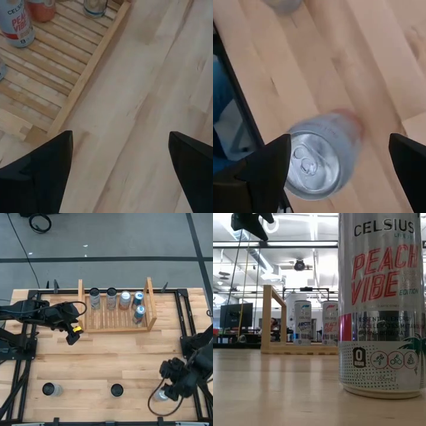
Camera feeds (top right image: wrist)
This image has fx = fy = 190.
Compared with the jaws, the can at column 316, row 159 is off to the left.
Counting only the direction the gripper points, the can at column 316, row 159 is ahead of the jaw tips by 2.8 cm.
